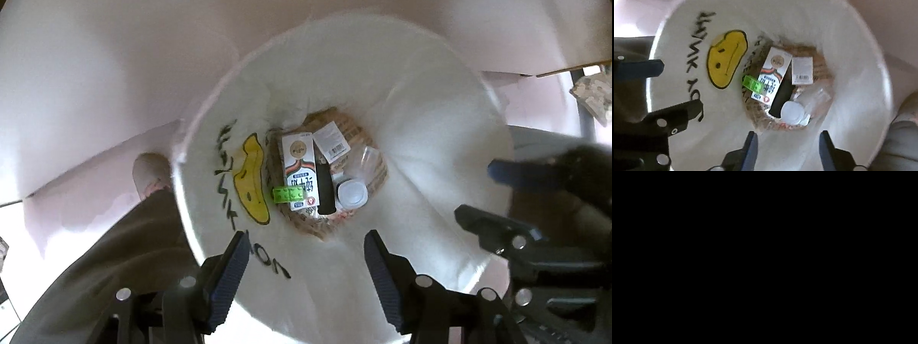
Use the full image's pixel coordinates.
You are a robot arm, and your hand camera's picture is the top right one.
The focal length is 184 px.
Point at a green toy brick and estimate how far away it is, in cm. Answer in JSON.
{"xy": [751, 85], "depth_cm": 38.5}
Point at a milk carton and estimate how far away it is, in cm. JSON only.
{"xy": [773, 78], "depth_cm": 38.3}
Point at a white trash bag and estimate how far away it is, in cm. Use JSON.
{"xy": [819, 15], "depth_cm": 16.7}
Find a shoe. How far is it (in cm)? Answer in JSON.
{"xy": [917, 105], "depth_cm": 34.3}
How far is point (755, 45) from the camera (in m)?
0.342
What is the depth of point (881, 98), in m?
0.132
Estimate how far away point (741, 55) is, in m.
0.328
